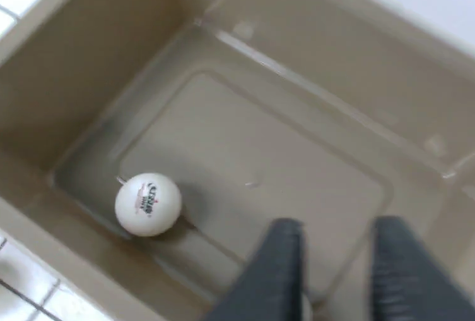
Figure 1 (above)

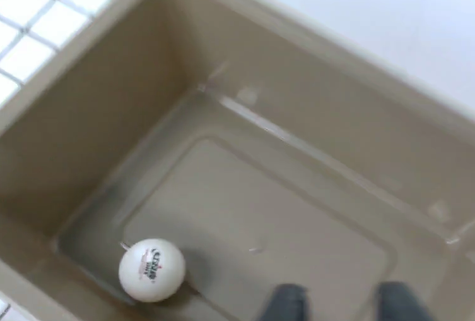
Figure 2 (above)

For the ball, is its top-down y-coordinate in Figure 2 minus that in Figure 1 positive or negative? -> positive
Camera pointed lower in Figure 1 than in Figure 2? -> yes
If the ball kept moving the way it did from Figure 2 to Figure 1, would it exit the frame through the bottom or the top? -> the top
